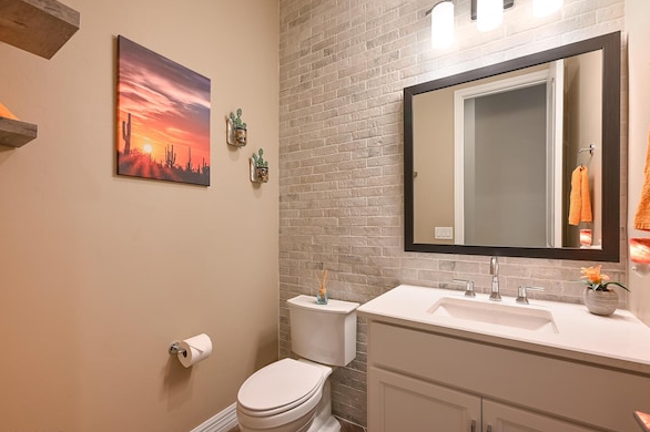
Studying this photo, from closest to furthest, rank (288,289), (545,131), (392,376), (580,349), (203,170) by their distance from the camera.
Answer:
(580,349) < (392,376) < (545,131) < (203,170) < (288,289)

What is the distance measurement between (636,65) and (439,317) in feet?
3.99

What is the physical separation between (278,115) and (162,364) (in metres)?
1.78

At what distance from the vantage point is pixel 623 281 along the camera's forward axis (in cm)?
125

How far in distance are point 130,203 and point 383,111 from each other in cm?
146

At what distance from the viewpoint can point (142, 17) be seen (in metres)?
1.47

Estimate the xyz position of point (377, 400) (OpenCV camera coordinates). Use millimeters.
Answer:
(221, 778, 1242)

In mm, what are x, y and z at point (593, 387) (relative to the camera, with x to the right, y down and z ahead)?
(787, 503, 868)

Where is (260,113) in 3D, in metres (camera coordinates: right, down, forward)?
(-0.46, -0.72, 2.13)

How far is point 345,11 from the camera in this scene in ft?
6.54

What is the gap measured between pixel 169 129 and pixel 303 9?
1.38 m

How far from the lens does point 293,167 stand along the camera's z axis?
2.23 meters

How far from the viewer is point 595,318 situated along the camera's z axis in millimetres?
1153

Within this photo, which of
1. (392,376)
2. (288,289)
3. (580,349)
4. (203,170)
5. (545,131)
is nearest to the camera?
(580,349)

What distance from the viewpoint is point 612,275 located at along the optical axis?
49.8 inches

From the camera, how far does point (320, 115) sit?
2.09 metres

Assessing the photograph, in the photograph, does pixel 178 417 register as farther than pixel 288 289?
No

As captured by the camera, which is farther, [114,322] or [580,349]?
[114,322]

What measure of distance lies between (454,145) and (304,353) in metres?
1.49

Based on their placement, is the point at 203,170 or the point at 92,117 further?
the point at 203,170

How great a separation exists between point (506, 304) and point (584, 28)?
4.14 feet

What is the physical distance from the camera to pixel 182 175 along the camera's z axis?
1.62 metres

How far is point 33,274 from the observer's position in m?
1.12
